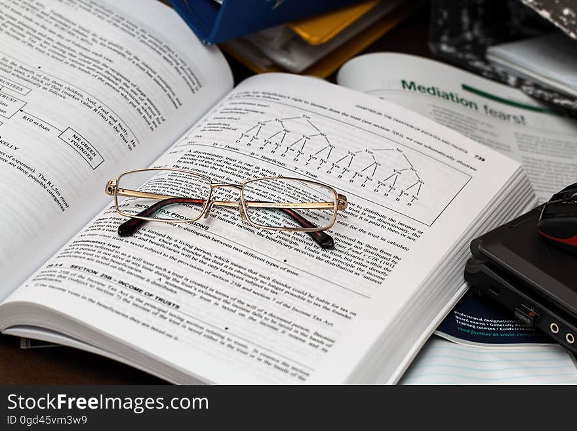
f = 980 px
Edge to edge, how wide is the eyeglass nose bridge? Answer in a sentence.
It's about 1.9 cm across.
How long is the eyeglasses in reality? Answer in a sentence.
It's 13.4 cm long.
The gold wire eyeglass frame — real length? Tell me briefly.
13.4 cm.
